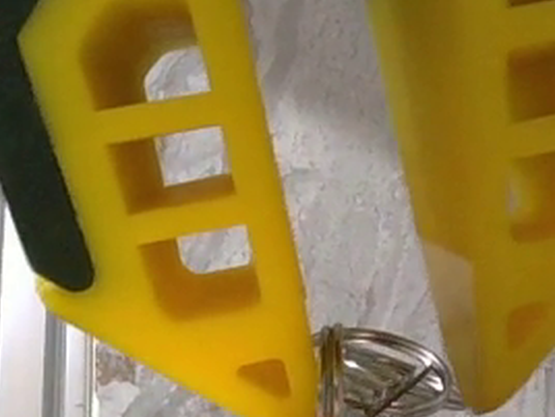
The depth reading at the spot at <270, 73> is 43.7 cm.
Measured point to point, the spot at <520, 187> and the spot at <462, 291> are 1.3 cm apart.
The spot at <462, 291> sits 9.0 cm from the camera.
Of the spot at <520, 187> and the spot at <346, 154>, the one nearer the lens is the spot at <520, 187>.
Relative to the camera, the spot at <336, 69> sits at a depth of 44.1 cm.
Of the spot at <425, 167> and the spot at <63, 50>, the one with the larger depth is the spot at <425, 167>.
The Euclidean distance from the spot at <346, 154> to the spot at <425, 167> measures 32.7 cm.
